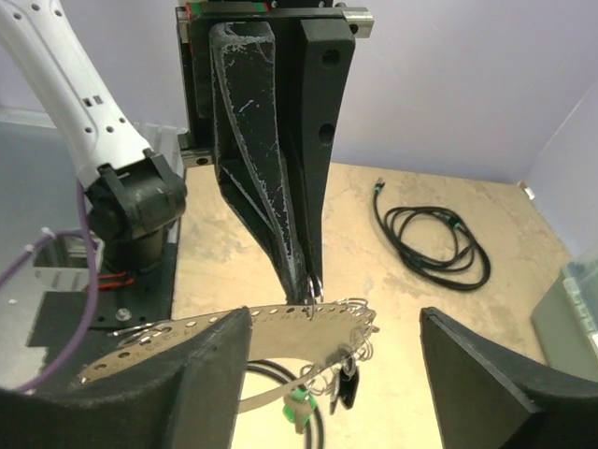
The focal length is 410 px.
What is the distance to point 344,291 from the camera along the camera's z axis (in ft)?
1.837

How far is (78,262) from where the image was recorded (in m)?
0.500

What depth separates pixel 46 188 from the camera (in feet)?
1.881

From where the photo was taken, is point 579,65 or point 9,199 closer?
point 9,199

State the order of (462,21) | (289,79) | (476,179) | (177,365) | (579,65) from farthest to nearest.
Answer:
1. (476,179)
2. (579,65)
3. (462,21)
4. (289,79)
5. (177,365)

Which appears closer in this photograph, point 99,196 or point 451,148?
point 99,196

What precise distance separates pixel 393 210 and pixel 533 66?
1.245ft

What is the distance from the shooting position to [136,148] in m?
0.427

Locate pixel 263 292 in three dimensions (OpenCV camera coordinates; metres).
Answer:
(-0.044, 0.088, 0.533)

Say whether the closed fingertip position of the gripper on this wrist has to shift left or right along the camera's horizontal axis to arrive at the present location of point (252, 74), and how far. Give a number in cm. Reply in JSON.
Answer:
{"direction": "left", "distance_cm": 3.0}

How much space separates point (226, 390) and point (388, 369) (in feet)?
1.368

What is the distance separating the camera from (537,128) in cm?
81.2

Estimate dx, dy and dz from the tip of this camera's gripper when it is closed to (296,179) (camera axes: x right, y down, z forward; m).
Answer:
(-0.014, -0.048, 0.036)

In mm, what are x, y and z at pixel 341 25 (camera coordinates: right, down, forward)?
(17, -77, 157)

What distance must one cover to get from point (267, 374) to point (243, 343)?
34.2cm

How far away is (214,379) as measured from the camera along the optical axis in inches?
4.07

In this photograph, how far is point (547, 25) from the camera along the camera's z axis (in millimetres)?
659

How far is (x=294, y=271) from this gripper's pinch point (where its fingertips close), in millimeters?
46

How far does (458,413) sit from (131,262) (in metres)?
0.454

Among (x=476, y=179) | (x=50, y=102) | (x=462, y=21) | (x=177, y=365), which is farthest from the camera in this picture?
(x=476, y=179)

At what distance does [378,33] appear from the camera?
2.113 feet

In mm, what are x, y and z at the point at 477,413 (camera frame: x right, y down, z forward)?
(38, 41, 82)

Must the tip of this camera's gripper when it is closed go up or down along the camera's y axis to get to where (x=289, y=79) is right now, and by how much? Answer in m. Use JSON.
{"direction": "up", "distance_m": 0.087}

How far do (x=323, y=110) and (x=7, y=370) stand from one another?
0.410 metres

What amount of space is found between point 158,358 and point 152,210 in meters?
0.351

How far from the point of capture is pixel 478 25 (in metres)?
0.649

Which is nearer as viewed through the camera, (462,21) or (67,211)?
(67,211)
